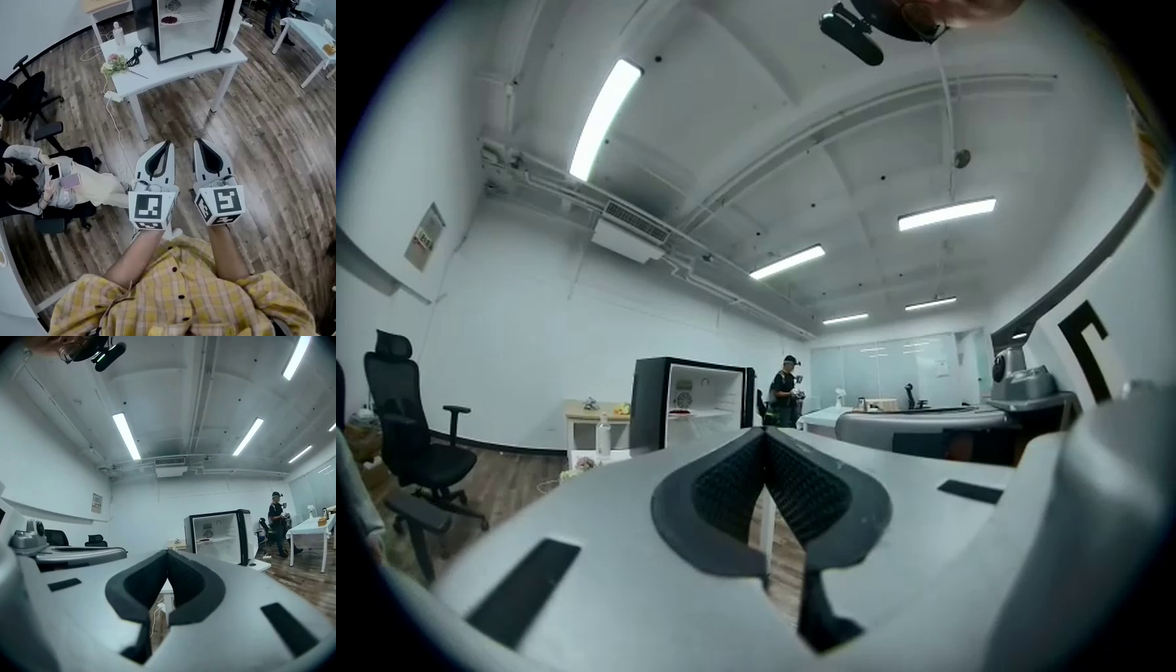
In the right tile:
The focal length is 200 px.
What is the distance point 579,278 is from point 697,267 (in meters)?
1.80

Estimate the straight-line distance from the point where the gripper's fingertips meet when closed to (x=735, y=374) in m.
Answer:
0.81

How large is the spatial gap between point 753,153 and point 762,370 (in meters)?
3.92

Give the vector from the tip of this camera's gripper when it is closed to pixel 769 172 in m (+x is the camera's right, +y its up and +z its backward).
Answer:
(0.119, 1.763, -1.652)

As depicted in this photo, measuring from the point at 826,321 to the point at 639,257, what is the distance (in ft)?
14.48

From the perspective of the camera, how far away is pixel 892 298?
4925mm

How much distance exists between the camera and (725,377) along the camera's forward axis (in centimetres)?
94.8

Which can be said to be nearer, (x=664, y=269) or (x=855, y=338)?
(x=664, y=269)

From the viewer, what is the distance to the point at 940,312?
13.455 ft

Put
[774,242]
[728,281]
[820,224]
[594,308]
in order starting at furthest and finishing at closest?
[728,281]
[774,242]
[820,224]
[594,308]

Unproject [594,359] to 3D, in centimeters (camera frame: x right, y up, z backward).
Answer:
(-204.5, -32.1, -205.2)

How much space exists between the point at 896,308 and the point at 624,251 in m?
6.21

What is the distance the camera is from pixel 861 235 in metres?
2.92

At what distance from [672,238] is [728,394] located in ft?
8.56

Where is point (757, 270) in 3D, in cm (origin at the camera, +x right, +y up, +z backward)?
(-1.6, 90.2, -278.4)

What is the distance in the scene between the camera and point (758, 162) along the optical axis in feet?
5.23

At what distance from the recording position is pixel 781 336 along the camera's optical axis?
5194mm

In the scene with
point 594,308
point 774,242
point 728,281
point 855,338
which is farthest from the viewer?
point 855,338

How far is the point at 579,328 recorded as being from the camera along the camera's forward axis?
1.96m

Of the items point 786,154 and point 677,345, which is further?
point 677,345

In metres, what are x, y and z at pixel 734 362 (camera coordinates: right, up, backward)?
(-0.458, -0.581, -3.829)

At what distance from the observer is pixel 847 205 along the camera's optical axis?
2.35 metres

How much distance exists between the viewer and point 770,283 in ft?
15.01

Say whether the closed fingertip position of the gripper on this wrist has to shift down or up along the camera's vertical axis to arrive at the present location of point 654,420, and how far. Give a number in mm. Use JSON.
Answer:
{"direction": "down", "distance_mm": 246}

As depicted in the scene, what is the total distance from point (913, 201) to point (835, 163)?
1.32 metres

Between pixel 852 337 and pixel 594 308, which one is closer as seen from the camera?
pixel 594 308

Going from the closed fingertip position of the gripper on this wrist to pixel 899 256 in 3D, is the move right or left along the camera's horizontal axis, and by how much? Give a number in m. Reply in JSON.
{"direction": "right", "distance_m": 2.829}
